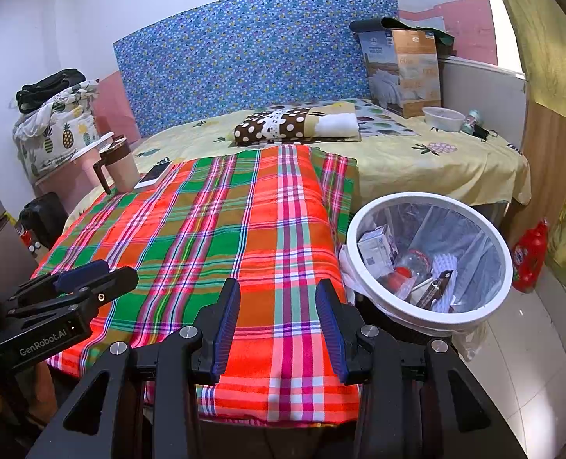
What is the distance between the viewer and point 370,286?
233mm

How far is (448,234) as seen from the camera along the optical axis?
13.50 inches

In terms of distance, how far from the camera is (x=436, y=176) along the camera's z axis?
2.059 feet

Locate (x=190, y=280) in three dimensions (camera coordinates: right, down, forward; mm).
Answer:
(-111, 62, 271)

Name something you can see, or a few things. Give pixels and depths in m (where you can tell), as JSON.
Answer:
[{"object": "small carton", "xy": [377, 245], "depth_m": 0.280}, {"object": "red cap", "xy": [403, 272], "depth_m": 0.278}, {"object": "red bottle", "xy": [529, 257]}, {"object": "white-rimmed trash bin", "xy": [492, 241]}, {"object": "dark wrapper", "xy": [436, 286], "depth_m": 0.265}]

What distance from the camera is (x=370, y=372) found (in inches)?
2.41

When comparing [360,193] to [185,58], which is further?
[185,58]

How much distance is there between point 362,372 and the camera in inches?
2.55

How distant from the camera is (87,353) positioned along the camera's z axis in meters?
0.188

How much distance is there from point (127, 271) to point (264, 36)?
1.559 metres

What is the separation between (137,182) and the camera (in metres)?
0.558

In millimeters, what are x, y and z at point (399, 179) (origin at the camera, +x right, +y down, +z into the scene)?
(342, -145, 640)

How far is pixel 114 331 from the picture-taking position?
0.705 feet

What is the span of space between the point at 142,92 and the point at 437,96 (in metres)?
1.874

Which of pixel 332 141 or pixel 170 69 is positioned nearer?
pixel 332 141

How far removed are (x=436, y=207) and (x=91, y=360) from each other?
1.770 feet

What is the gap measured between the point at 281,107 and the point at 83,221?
1.287 metres

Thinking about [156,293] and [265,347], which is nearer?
[265,347]
